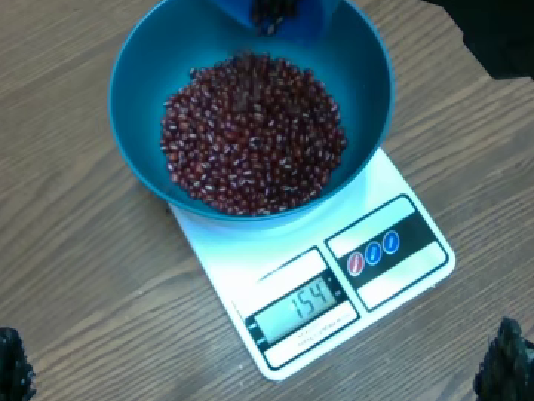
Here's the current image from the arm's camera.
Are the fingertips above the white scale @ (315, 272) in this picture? No.
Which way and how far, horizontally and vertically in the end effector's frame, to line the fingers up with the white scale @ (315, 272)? Right 35 millimetres and down 122 millimetres.
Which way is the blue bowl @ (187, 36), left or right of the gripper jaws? Left.
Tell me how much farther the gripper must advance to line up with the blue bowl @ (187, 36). 267 millimetres.
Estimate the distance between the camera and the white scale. 324 millimetres.
